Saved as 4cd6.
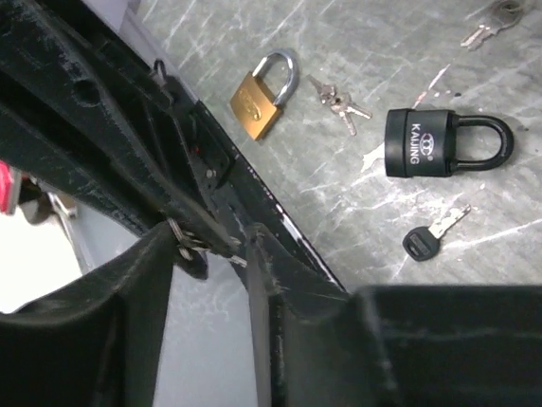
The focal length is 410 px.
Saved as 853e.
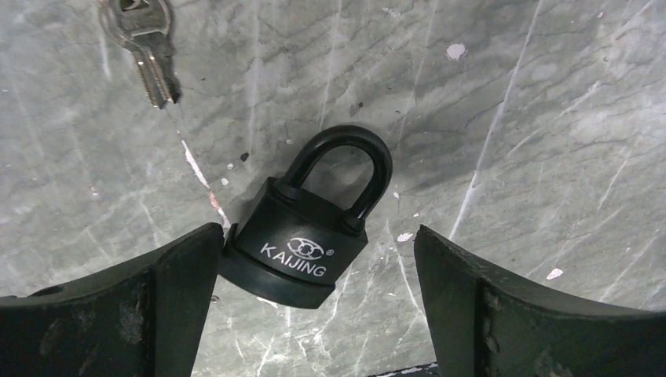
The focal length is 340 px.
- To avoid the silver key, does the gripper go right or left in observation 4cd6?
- left
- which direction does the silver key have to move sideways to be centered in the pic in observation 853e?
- right
